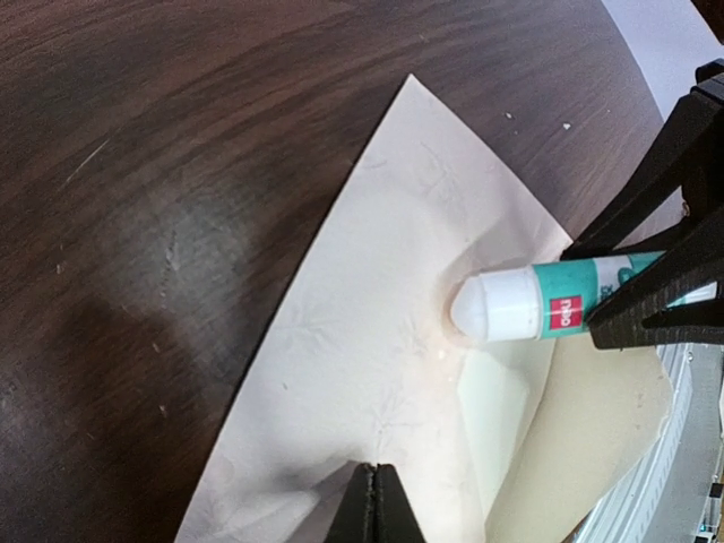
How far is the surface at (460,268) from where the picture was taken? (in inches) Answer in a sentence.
Its depth is about 4.9 inches.

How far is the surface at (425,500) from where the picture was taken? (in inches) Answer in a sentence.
Its depth is about 4.1 inches.

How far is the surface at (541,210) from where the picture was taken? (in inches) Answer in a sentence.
Its depth is about 6.1 inches.

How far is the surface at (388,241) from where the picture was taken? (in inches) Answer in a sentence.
Its depth is about 4.3 inches.

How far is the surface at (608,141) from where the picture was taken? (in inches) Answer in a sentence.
Its depth is about 8.8 inches.

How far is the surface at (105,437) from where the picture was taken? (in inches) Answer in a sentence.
Its depth is about 2.5 inches.

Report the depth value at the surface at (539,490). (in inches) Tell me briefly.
Estimated at 4.7 inches.

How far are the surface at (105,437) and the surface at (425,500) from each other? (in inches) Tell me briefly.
Just about 3.6 inches.

